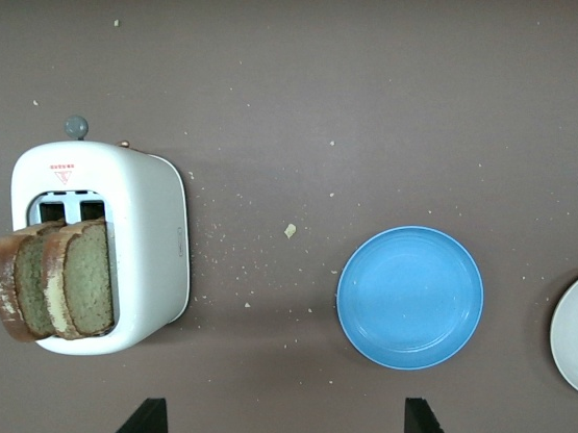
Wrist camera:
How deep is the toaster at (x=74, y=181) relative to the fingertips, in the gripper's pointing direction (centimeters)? Roughly 24.5 cm
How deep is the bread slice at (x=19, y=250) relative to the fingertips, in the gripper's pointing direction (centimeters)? Roughly 18.5 cm
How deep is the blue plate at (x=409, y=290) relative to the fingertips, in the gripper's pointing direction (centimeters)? Roughly 39.8 cm
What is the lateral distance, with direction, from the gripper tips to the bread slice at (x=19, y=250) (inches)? Left: 9.6 in
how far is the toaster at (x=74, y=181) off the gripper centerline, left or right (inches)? Left: 8.9 in
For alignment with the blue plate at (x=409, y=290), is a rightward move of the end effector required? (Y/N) Y
